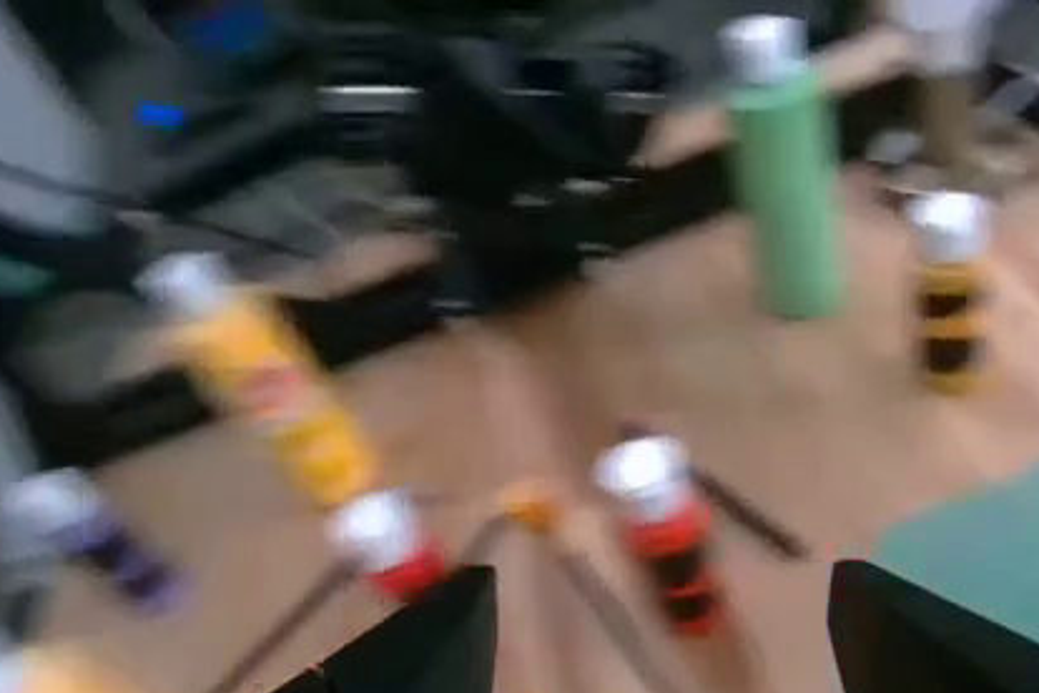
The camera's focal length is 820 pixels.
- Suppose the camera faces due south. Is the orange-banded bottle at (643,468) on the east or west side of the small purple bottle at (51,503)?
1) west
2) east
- 1
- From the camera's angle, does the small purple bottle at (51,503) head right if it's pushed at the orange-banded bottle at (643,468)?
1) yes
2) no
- 1
